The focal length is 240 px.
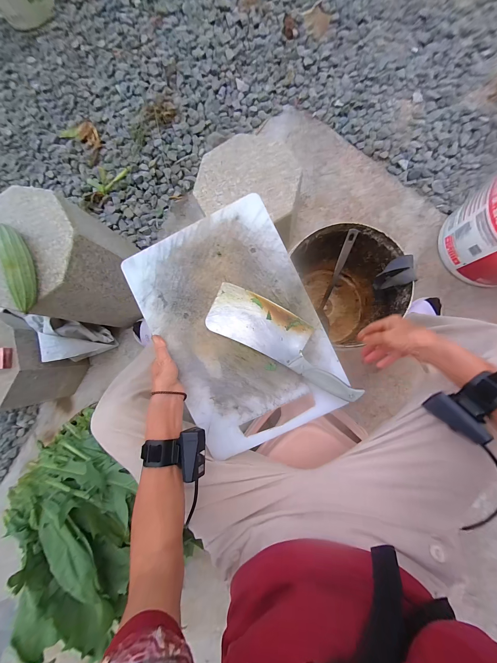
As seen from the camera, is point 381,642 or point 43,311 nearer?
point 381,642

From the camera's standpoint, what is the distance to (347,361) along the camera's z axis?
0.811 meters

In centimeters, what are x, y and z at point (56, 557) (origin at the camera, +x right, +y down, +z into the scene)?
(-42.3, 49.8, 53.7)

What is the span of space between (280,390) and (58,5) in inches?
68.50

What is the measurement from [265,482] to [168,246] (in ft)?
1.442

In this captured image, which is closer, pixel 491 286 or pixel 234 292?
pixel 234 292

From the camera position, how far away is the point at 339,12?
2.852 feet

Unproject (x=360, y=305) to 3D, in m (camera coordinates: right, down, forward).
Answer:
(0.360, -0.082, 0.783)

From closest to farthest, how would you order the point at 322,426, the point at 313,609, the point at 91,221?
the point at 313,609 < the point at 322,426 < the point at 91,221

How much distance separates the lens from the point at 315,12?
2.877 ft

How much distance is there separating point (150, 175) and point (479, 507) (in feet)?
5.040

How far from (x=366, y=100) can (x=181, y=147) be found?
67.5 centimetres

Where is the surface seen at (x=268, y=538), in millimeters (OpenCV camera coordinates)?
(28, 287, 337)

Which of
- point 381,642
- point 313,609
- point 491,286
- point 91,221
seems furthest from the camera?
point 491,286

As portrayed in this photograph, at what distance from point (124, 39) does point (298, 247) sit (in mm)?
1175

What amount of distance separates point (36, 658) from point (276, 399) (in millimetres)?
794

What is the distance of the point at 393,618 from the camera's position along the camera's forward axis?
8.28 inches

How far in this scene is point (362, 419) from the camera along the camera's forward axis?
0.771 meters

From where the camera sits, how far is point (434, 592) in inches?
11.58

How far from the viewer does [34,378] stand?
0.706 m

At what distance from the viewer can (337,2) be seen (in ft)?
2.857

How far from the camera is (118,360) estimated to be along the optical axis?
2.867 ft

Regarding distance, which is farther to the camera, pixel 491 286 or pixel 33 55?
pixel 33 55
